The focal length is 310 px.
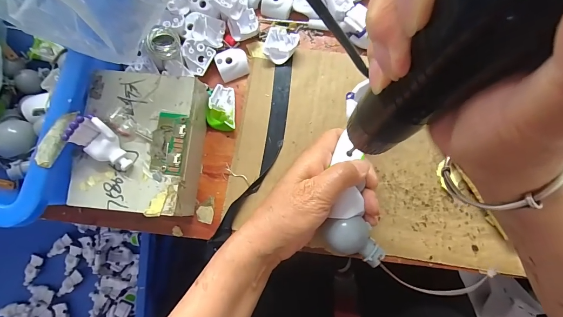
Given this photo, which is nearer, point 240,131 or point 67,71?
point 67,71

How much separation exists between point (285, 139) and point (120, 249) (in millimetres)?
450

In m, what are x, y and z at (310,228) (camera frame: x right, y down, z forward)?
(0.023, 0.053, 0.235)

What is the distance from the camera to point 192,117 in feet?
0.891

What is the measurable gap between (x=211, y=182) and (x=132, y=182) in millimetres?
73

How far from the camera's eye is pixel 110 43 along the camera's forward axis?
230mm

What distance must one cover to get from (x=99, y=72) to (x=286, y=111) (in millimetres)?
172

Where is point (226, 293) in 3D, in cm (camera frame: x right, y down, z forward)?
(-4.1, 10.1, 23.0)

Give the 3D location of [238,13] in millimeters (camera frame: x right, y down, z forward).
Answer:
(-45, -149, 317)

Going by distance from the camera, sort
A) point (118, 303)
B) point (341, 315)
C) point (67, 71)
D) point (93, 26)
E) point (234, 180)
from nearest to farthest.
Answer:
1. point (93, 26)
2. point (67, 71)
3. point (234, 180)
4. point (341, 315)
5. point (118, 303)

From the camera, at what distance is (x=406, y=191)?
0.293m

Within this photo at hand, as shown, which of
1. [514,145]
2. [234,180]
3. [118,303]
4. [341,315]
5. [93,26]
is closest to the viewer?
[514,145]

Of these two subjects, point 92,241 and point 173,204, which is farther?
point 92,241

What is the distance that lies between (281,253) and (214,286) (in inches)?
2.25

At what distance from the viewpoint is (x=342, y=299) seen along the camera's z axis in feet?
1.401

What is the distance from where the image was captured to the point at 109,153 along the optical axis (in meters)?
0.246

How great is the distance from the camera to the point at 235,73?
12.28 inches

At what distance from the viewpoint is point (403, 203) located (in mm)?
291

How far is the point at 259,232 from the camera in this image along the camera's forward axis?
234mm

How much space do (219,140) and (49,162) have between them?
0.456ft

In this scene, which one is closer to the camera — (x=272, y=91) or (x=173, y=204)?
(x=173, y=204)

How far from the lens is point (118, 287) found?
0.559 meters

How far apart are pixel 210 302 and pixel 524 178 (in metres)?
0.208
